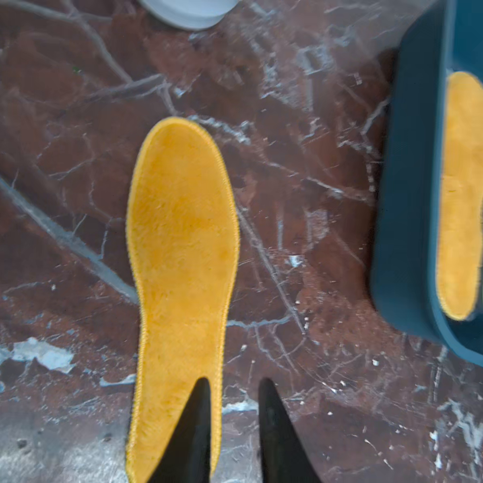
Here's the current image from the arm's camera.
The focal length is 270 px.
Placing a thin print of this photo face up on a lightbox and looking down, which side would the teal storage box at 471,36 appear on: right or left? right
If the photo were flipped horizontally, which side would the teal storage box at 471,36 be on, right or left? left
